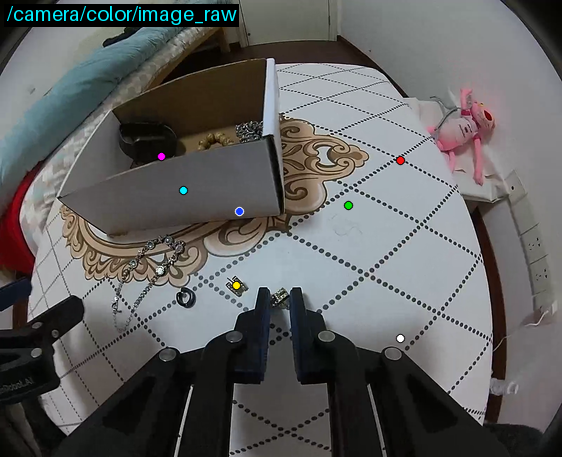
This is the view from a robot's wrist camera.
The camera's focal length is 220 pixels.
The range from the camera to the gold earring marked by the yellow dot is 0.14 meters.
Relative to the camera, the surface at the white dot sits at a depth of 0.11 meters.
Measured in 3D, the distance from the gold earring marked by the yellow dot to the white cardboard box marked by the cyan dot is 0.07 meters.
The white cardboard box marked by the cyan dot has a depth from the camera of 0.12 meters.
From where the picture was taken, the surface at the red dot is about 0.17 meters away.
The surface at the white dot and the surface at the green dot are 0.10 meters apart.
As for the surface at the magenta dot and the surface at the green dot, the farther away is the surface at the magenta dot.
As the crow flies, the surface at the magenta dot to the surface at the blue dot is 0.11 meters.
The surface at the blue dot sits 0.14 meters from the camera.
